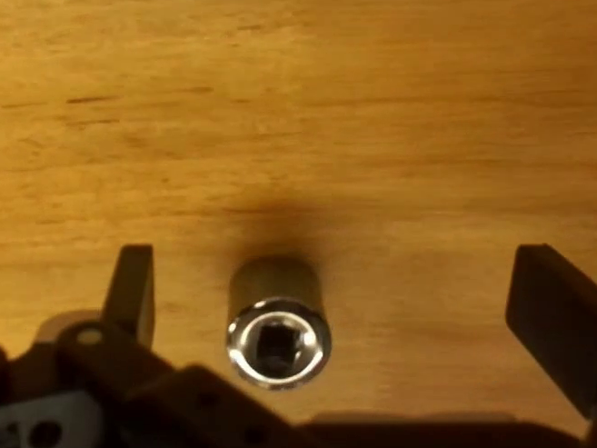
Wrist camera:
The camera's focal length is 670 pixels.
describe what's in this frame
A shiny metal socket with a square hole stands on a wooden surface between the dark fingers of a gripper.
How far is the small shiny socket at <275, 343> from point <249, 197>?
4.1cm
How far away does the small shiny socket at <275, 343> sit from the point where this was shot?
17.2cm
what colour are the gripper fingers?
They look black.
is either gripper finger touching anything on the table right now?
No, there's a visible gap between the fingers and the only item on the table.
